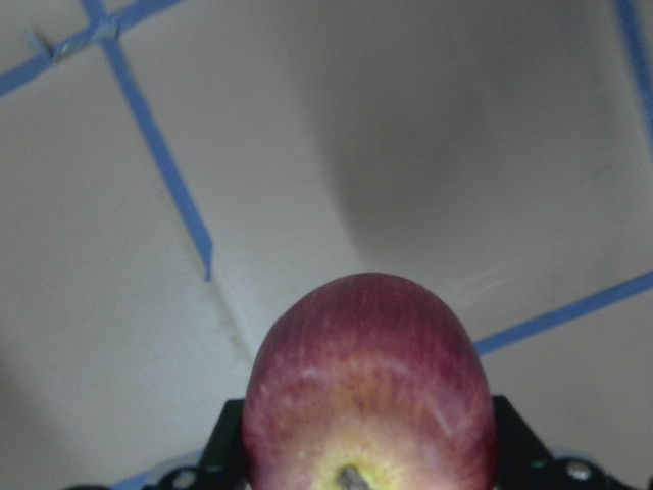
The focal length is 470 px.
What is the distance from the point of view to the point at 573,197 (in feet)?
0.832

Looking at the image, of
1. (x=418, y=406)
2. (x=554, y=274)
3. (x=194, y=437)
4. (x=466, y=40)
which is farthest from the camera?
(x=194, y=437)

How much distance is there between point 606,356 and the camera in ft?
0.897

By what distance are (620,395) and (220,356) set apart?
0.776ft

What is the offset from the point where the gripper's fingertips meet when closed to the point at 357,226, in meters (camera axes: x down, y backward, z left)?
(-0.068, -0.099, -0.004)

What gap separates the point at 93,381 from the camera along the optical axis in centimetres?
28.1

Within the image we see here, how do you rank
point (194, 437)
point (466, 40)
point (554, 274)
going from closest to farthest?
point (466, 40) → point (554, 274) → point (194, 437)

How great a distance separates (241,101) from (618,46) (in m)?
0.193

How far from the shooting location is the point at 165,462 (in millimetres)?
292

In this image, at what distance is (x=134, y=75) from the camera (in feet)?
0.798

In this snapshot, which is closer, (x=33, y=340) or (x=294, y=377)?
(x=294, y=377)

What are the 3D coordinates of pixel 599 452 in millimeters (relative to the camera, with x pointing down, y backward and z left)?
(127, -287, -165)

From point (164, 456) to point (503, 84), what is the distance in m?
0.289

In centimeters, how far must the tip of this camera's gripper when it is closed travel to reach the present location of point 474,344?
13.4

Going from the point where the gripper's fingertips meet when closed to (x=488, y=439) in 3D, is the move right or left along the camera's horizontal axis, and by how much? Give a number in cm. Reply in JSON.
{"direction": "right", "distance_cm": 3.2}

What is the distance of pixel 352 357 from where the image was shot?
133 millimetres

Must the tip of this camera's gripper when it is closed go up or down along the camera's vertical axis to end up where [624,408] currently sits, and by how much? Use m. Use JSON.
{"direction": "down", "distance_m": 0.040}

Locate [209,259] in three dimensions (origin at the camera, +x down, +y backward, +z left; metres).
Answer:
(0.008, -0.264, 0.066)

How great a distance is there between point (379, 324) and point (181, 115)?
16.9cm

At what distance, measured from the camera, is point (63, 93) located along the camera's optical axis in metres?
0.246

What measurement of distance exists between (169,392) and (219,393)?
0.030m

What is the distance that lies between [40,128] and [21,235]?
0.061 meters

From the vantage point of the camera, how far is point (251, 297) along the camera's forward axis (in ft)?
0.881

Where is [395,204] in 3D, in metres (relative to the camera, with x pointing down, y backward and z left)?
(-0.022, -0.256, -0.036)

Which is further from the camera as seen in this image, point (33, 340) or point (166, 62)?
point (33, 340)

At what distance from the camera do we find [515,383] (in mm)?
278

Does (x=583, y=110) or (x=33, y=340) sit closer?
(x=583, y=110)
